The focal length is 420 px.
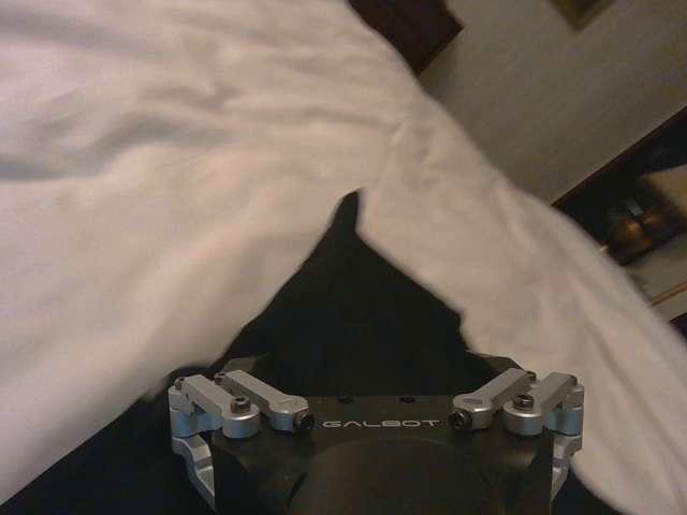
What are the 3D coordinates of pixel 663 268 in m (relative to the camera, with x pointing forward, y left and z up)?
(2.214, -1.660, -0.022)

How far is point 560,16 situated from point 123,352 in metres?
3.504

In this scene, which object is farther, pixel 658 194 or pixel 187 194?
pixel 658 194

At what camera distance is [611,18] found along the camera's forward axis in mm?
2801

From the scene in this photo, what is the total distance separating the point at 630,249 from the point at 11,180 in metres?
2.634

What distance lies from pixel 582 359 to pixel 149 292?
2.238ft

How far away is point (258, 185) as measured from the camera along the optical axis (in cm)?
31.6

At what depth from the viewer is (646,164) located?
298.6 centimetres

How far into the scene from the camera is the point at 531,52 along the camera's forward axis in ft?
9.712

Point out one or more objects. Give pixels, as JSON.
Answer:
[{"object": "black fabric", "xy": [365, 307]}]

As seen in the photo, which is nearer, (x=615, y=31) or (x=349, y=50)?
(x=349, y=50)

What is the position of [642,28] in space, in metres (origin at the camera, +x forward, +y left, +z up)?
(2.806, -1.959, 1.572)

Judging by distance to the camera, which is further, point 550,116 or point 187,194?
point 550,116

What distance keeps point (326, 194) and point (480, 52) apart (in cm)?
315.0

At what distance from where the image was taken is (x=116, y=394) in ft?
0.572

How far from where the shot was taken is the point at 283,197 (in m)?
0.329

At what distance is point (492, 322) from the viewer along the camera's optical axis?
1.686ft

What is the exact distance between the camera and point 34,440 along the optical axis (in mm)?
147
